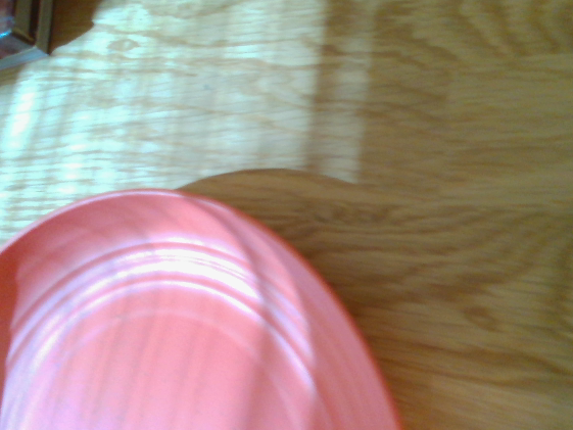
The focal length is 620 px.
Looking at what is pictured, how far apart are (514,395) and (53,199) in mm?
188

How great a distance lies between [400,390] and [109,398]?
0.107 metres

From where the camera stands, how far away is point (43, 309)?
0.238m

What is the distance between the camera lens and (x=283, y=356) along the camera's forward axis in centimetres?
19.9

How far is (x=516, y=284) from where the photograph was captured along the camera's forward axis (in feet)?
0.581

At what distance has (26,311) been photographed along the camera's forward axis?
23.8cm

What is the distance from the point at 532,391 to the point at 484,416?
15 mm

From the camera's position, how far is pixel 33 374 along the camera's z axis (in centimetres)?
23.8

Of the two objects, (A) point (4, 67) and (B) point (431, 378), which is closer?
(B) point (431, 378)

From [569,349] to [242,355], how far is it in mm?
99

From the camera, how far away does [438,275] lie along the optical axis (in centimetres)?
18.6

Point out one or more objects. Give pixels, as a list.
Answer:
- round pink-red plastic plate (163, 345)

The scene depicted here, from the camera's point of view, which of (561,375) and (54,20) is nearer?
(561,375)

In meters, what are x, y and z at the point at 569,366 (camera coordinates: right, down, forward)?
(0.075, 0.040, 0.168)

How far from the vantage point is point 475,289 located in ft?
0.595

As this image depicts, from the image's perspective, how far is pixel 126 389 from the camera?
0.734 feet

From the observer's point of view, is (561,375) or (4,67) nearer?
(561,375)

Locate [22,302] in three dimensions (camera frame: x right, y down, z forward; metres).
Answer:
(-0.101, 0.034, 0.237)
